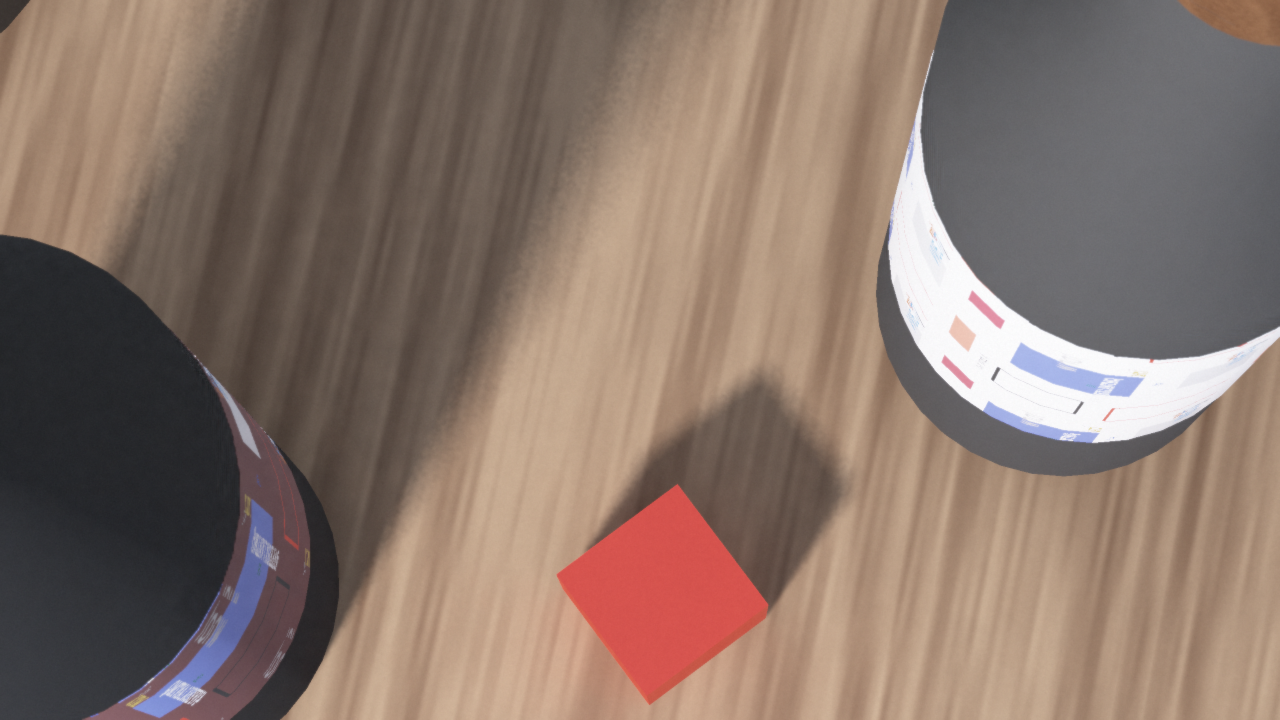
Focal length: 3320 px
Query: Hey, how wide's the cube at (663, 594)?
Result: around 0.9 inches
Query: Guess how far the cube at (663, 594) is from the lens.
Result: around 20.1 inches
